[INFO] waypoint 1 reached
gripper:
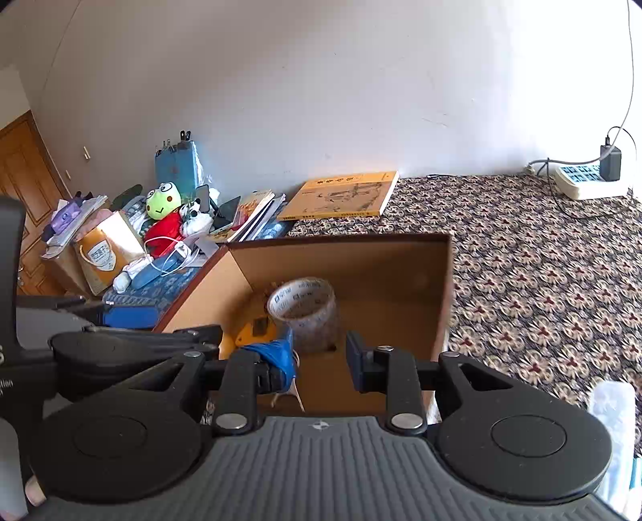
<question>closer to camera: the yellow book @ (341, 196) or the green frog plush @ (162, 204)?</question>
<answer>yellow book</answer>
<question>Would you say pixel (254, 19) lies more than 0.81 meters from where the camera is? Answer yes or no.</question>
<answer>no</answer>
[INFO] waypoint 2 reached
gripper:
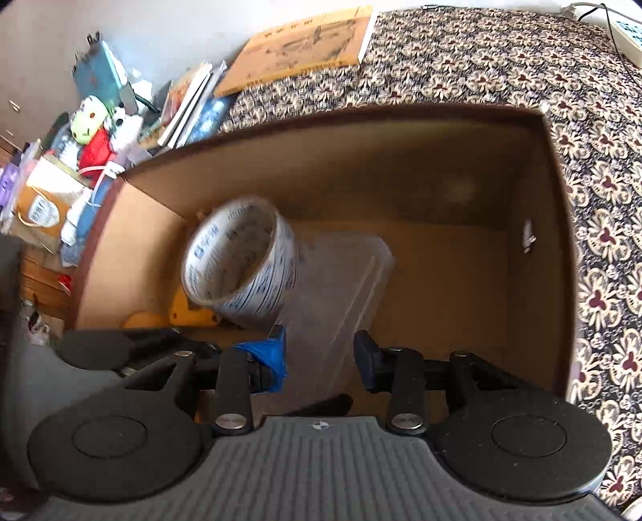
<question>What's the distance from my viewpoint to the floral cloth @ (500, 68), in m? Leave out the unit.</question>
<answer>0.224</answer>
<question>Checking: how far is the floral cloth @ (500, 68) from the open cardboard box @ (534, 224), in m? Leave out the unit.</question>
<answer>0.238</answer>
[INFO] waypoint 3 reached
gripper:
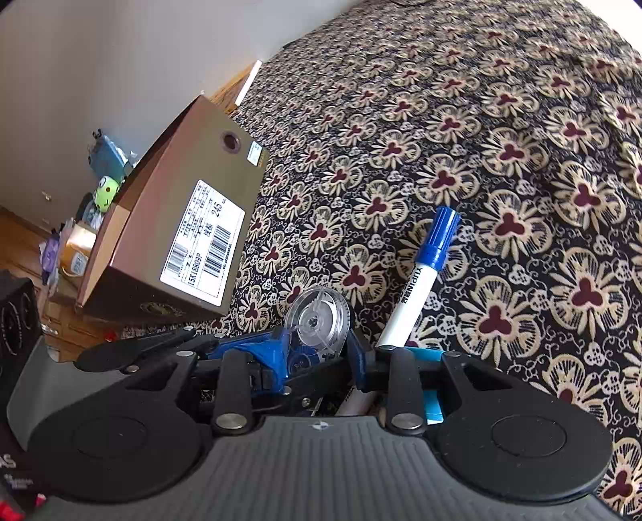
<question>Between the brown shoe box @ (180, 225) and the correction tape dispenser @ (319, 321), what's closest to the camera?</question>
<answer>correction tape dispenser</answer>
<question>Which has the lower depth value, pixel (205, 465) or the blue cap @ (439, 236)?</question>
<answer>pixel (205, 465)</answer>
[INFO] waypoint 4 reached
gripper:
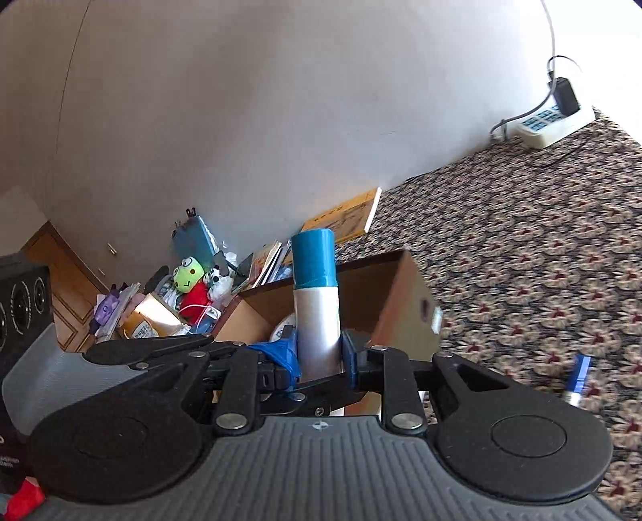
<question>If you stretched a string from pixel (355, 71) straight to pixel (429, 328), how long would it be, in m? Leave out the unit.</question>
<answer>0.539</answer>
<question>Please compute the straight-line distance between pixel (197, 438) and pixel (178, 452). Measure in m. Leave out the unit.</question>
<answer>0.005</answer>
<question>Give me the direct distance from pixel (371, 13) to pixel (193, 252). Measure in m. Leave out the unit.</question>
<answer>0.971</answer>
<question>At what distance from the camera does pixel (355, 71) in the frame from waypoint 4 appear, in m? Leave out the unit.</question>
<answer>0.542</answer>
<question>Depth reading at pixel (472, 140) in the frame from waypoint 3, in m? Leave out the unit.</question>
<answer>0.163</answer>
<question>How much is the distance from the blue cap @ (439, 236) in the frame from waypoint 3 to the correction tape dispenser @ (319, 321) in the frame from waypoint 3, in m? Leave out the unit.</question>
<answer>0.074</answer>
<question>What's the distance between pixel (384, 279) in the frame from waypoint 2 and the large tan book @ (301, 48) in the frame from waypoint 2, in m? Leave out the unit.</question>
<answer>0.366</answer>
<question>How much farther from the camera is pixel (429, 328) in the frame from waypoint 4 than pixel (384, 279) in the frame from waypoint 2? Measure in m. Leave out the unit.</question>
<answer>0.104</answer>
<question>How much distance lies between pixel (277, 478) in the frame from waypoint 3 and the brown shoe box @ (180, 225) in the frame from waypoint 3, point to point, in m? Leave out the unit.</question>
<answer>0.219</answer>
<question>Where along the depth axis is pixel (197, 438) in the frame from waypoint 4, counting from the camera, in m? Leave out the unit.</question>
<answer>0.048</answer>
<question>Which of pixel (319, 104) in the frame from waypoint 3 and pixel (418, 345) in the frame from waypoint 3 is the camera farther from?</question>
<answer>pixel (319, 104) in the frame from waypoint 3</answer>
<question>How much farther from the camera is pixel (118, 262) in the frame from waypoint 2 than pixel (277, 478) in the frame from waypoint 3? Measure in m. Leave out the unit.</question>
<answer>0.183</answer>
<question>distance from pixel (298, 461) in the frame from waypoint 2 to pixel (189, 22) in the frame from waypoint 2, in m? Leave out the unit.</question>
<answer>0.686</answer>
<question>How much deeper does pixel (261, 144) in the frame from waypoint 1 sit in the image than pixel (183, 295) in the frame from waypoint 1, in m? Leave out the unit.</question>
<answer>0.410</answer>
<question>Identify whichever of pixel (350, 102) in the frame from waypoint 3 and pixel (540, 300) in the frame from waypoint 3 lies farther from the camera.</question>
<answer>pixel (350, 102) in the frame from waypoint 3</answer>
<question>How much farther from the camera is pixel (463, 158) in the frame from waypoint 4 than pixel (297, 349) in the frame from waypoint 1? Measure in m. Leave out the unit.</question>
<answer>0.235</answer>
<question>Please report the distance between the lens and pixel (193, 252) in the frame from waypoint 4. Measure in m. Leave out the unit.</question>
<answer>1.057</answer>
